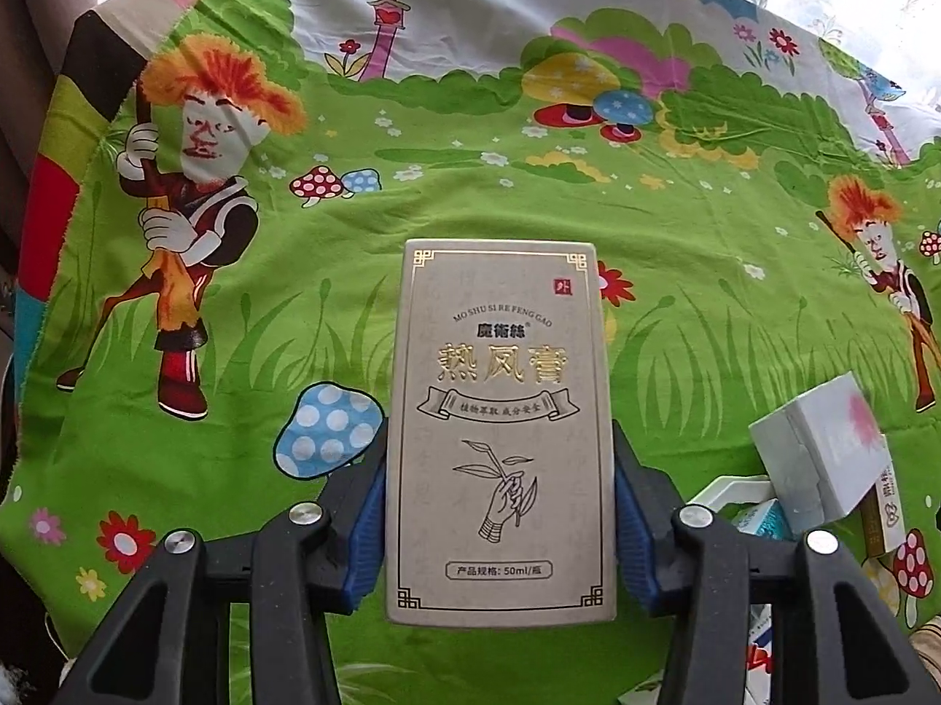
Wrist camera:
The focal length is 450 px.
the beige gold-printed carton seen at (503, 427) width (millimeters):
52
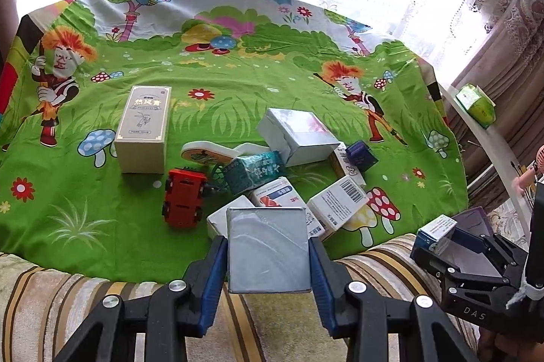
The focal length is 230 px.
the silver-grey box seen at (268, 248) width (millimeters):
38
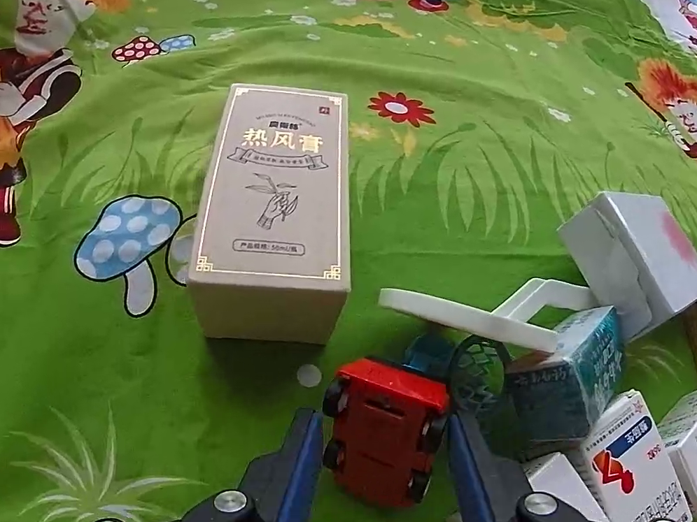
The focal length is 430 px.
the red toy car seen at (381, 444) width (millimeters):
35
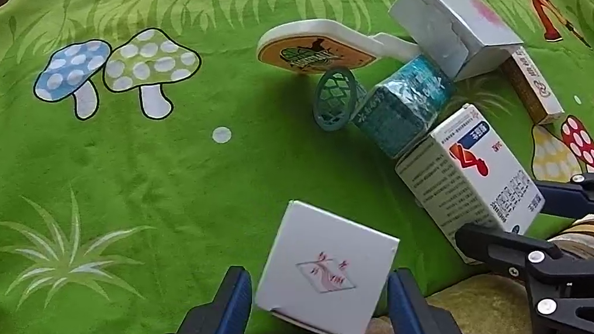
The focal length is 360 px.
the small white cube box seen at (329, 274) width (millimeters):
37
